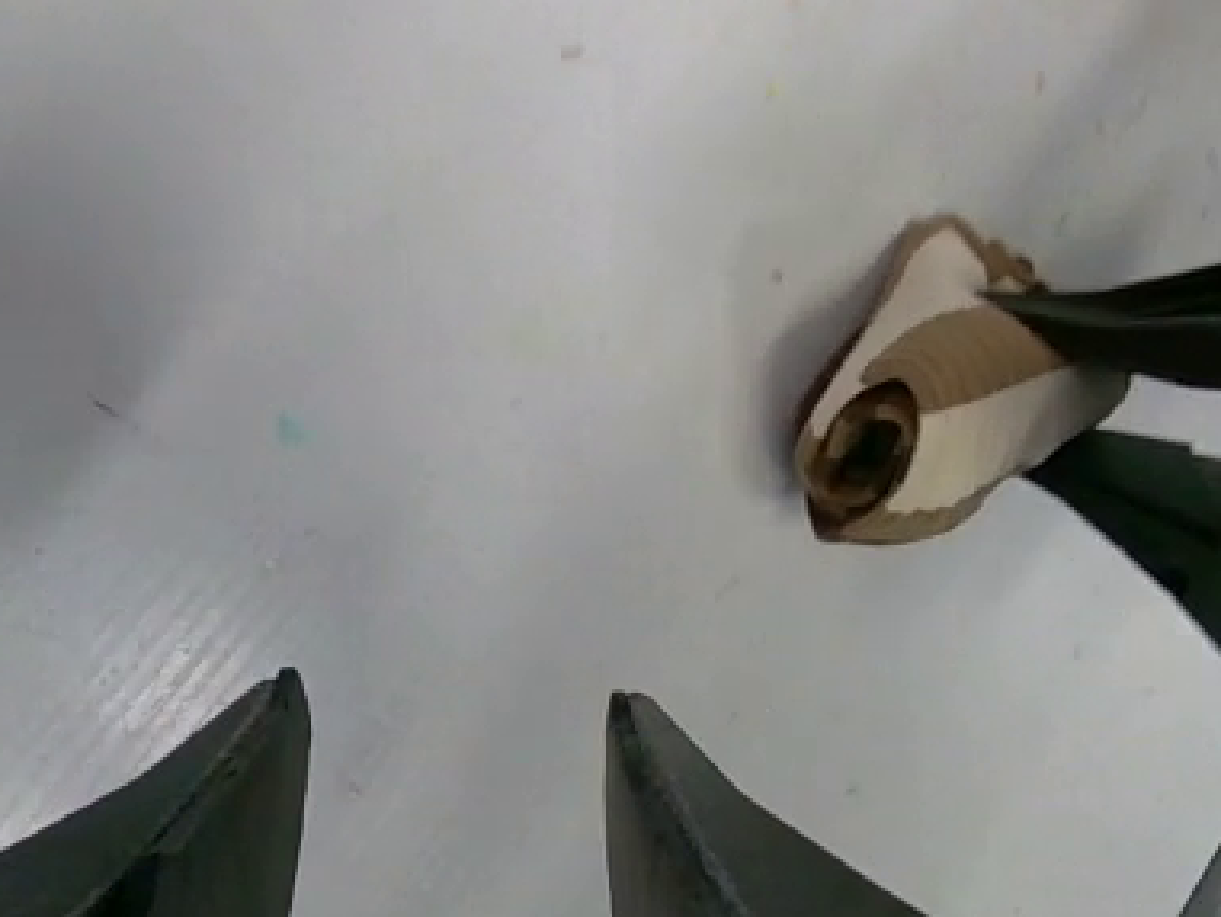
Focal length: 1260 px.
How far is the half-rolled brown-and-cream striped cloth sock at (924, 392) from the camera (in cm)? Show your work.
Actual size ≈ 5.9 cm
Edges: (806, 494), (1010, 319)
Apparent size = sqrt((1010 - 806)^2 + (494 - 319)^2) = 269 px
Depth = focal length * actual size / apparent size = 1260 * 5.9 / 269 = 27.6 cm
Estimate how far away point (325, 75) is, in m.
0.246
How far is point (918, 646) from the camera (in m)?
0.350
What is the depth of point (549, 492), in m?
0.286
